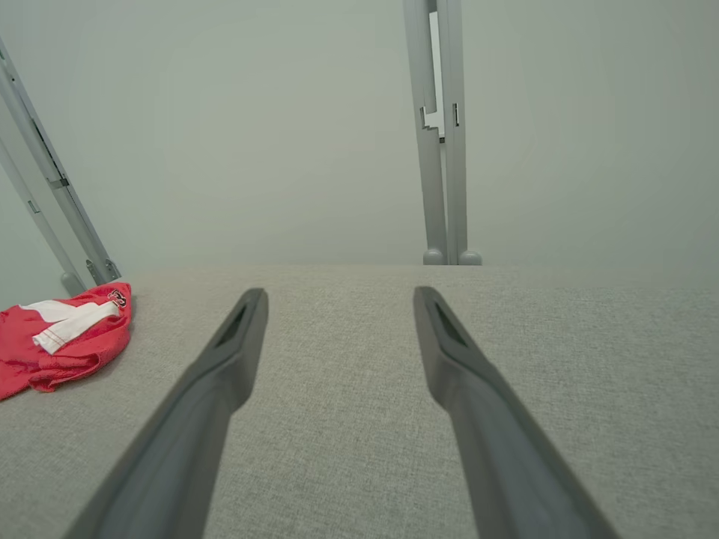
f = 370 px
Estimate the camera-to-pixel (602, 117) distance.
22.0 in

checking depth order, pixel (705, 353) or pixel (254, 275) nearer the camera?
Pixel (705, 353)

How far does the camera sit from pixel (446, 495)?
7.8 in

